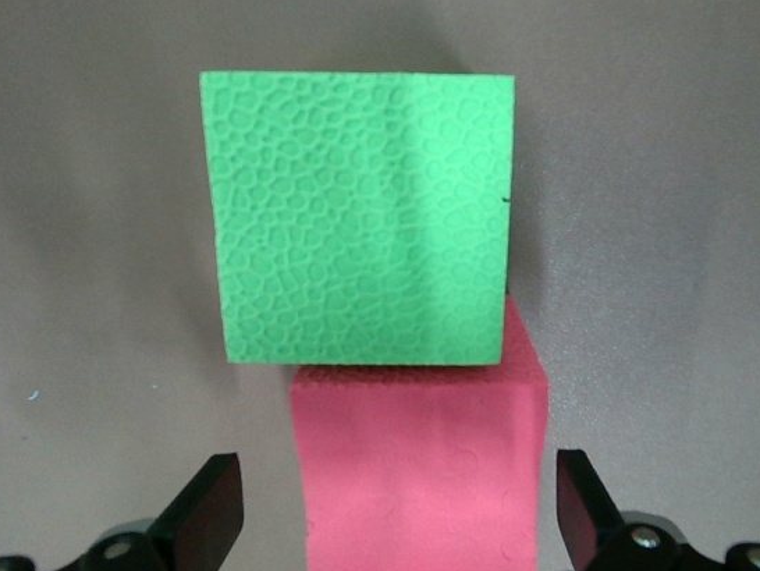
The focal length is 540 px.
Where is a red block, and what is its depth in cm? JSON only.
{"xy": [418, 479], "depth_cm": 12.9}
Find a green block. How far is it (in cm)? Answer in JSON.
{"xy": [359, 213], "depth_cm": 11.0}
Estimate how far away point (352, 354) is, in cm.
11.8
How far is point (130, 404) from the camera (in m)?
0.19
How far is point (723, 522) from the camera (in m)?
0.21
